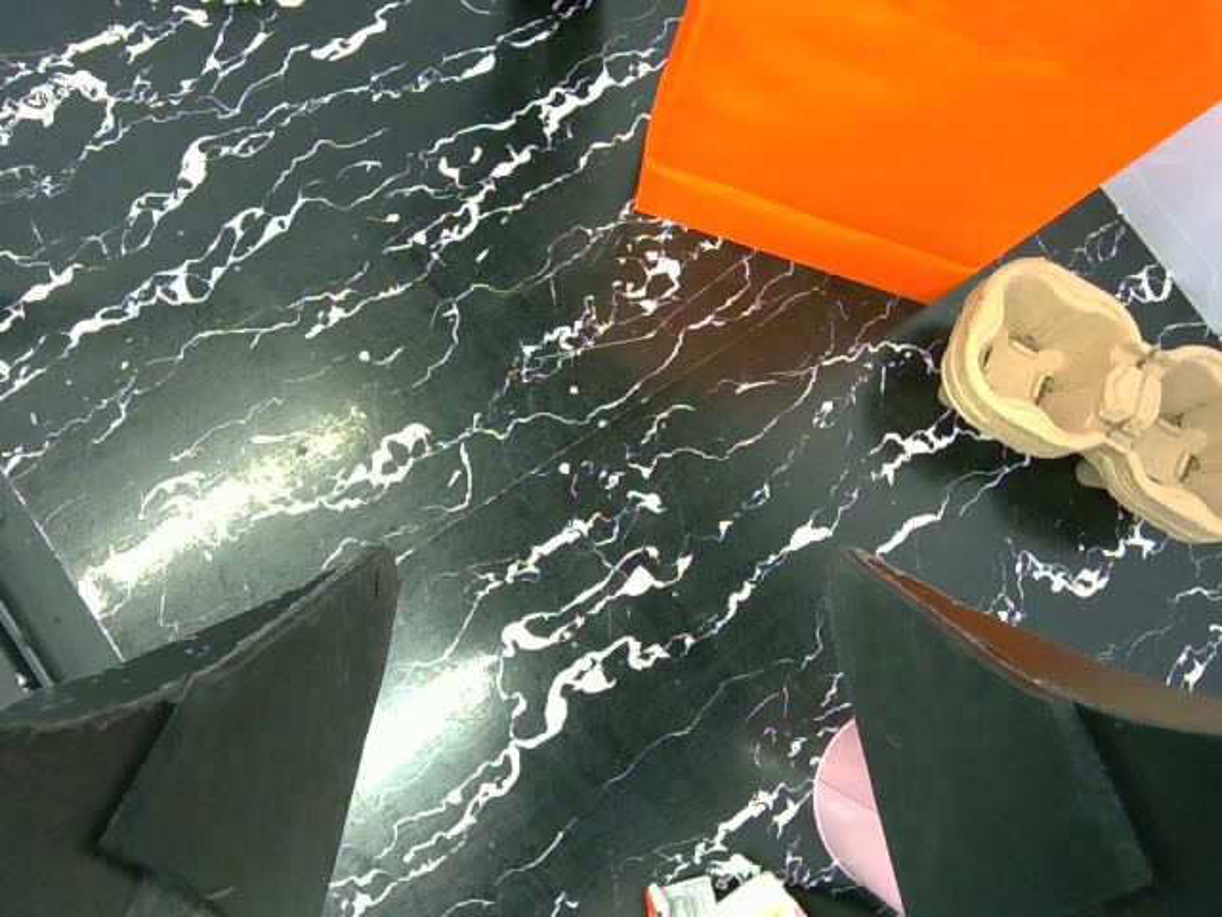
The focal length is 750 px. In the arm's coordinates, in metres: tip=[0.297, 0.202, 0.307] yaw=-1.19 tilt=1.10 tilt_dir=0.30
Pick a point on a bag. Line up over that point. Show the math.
Bag: pixel (900, 115)
Where the gripper would land: (539, 613)
Gap right in the picture ≈ 0.153 m
Gap up in the picture ≈ 0.215 m
Picture right, in the arm's axes = (cos(yaw), sin(yaw)) = (cos(-1.19), sin(-1.19)) = (0.372, -0.928)
Picture up, in the arm's axes = (-sin(yaw), cos(yaw)) = (0.928, 0.372)
Move = gap right × picture right + gap up × picture up = 0.153 × (0.372, -0.928) + 0.215 × (0.928, 0.372) = (0.256, -0.062) m
Goal = tip + move = (0.297, 0.202) + (0.256, -0.062) = (0.553, 0.140) m
Distance to move = √(0.256² + (-0.062)²) = 0.263 m
Lined up to begin with (within 0.02 m)? 0.263 ≥ 0.02, so no
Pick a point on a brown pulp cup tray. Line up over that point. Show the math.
Brown pulp cup tray: pixel (1091, 392)
Where the gripper would land: (539, 613)
Gap right in the picture ≈ 0.327 m
Gap up in the picture ≈ 0.125 m
Picture right, in the arm's axes = (cos(yaw), sin(yaw)) = (cos(-1.19), sin(-1.19)) = (0.372, -0.928)
Picture up, in the arm's axes = (-sin(yaw), cos(yaw)) = (0.928, 0.372)
Move = gap right × picture right + gap up × picture up = 0.327 × (0.372, -0.928) + 0.125 × (0.928, 0.372) = (0.238, -0.257) m
Goal = tip + move = (0.297, 0.202) + (0.238, -0.257) = (0.535, -0.055) m
Distance to move = √(0.238² + (-0.257)²) = 0.350 m
Lined up to begin with (within 0.02 m)? 0.350 ≥ 0.02, so no
